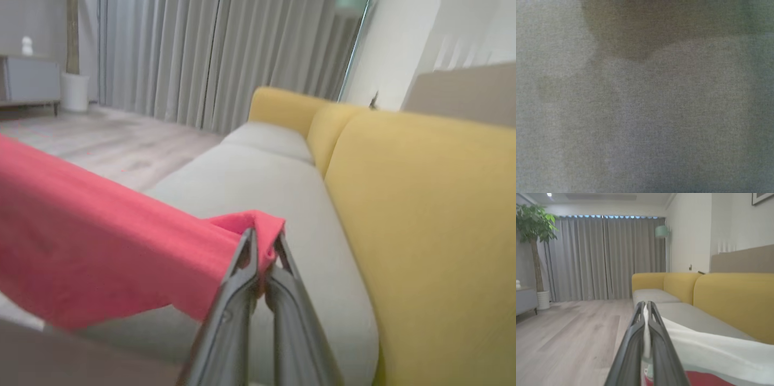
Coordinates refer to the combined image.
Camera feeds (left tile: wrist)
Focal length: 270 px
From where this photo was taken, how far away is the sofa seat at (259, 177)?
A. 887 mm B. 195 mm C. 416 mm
A
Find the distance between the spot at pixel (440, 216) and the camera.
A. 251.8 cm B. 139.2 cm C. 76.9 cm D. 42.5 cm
D
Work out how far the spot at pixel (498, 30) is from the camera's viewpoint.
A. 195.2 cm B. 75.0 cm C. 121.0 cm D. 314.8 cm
C
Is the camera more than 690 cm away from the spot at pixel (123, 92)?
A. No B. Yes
A
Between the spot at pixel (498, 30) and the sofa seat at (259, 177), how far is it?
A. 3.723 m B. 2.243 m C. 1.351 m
C
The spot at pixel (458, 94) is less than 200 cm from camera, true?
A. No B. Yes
B
